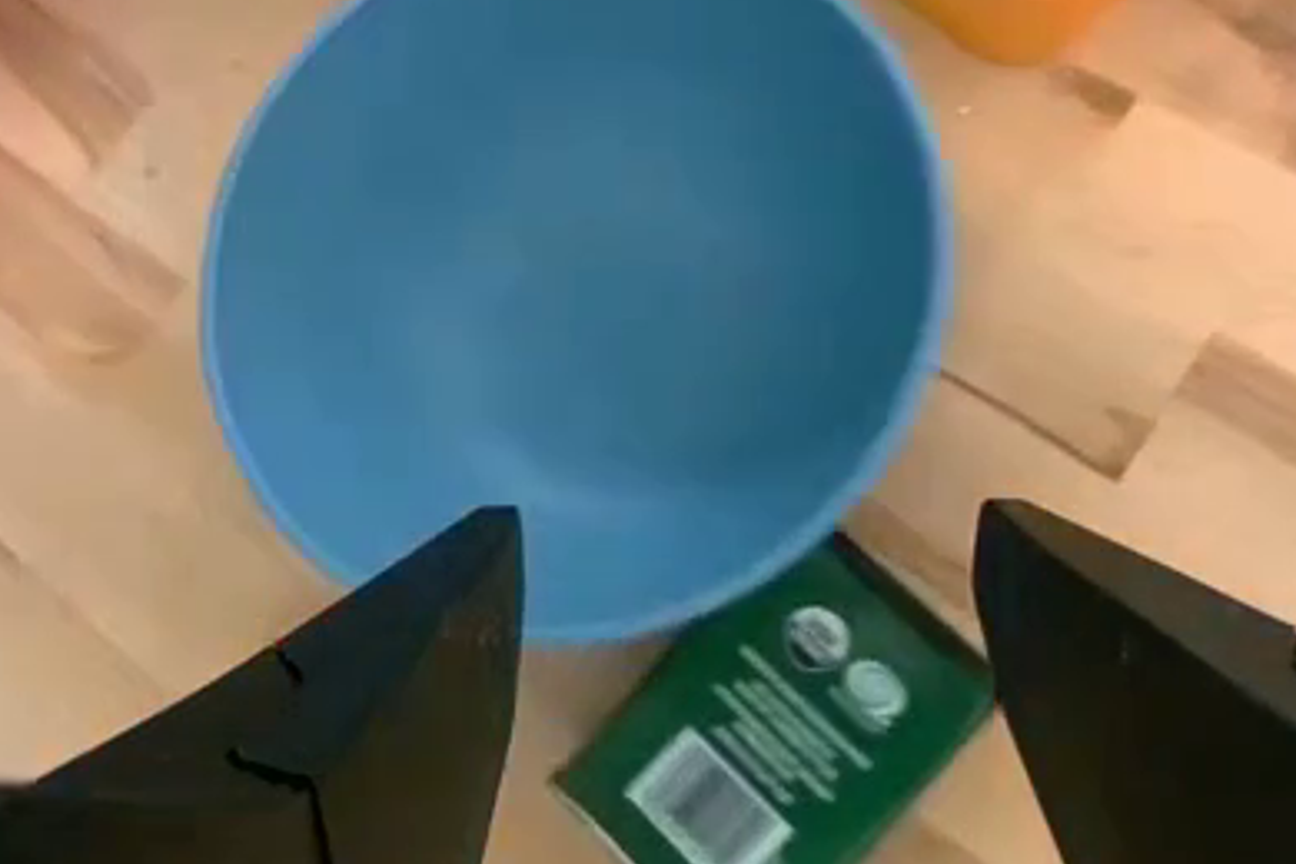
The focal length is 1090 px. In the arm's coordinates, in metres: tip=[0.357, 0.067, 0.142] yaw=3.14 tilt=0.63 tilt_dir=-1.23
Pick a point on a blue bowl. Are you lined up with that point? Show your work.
Blue bowl: pixel (576, 274)
Spot straight below the gripper: (862, 596)
Error right in the picture ~ -0.069 m
Error up in the picture ~ 0.081 m
Picture right, in the arm's axes = (cos(yaw), sin(yaw)) = (cos(3.14), sin(3.14)) = (-1.000, 0.002)
Picture up, in the arm's axes = (-sin(yaw), cos(yaw)) = (-0.002, -1.000)
Move = error right * picture right + error up * picture up = -0.069 * (-1.000, 0.002) + 0.081 * (-0.002, -1.000) = (0.069, -0.081) m
Goal = tip + move = (0.357, 0.067) + (0.069, -0.081) = (0.426, -0.014) m
Length of the move = sqrt(0.069**2 + (-0.081)**2) = 0.106 m
Lined up (within 0.02 m)? 0.106 >= 0.02, so no
